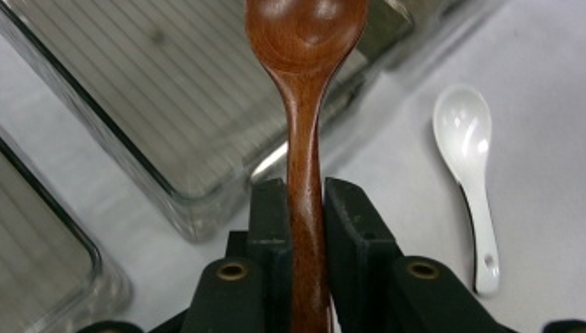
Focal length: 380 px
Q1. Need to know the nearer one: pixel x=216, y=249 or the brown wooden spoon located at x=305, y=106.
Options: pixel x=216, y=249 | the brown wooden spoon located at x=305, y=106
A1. the brown wooden spoon located at x=305, y=106

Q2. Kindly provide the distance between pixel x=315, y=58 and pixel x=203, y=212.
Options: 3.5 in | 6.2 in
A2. 3.5 in

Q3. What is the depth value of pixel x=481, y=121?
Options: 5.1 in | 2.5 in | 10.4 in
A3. 10.4 in

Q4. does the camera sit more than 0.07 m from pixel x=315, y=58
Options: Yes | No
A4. Yes

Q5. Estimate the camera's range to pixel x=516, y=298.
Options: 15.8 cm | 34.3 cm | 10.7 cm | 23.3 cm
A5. 23.3 cm

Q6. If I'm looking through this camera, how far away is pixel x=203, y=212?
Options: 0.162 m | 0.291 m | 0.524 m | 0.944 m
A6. 0.162 m

